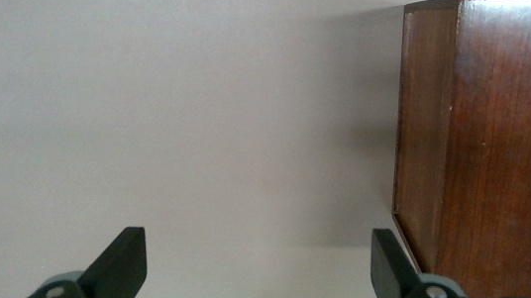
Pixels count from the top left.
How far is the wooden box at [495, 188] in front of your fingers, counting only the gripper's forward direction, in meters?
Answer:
0.241
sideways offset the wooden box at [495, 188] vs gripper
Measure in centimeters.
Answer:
right by 23.8
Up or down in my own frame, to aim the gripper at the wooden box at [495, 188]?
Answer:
down
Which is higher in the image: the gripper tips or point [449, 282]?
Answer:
the gripper tips
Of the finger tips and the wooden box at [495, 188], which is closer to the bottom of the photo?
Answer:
the finger tips
